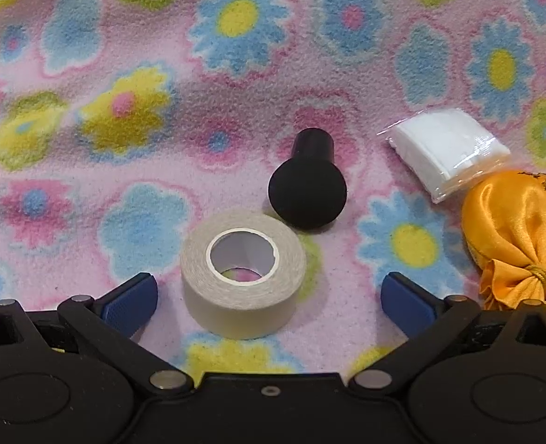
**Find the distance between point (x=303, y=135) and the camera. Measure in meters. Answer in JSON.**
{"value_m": 0.184}

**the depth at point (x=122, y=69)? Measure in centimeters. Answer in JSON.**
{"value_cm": 18.1}

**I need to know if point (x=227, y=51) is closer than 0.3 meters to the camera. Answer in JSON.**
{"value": true}

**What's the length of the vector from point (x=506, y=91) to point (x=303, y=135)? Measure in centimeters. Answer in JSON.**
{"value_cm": 15.8}

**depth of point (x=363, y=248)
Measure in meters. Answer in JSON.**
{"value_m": 0.166}

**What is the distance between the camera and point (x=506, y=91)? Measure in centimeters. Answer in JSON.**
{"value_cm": 19.5}

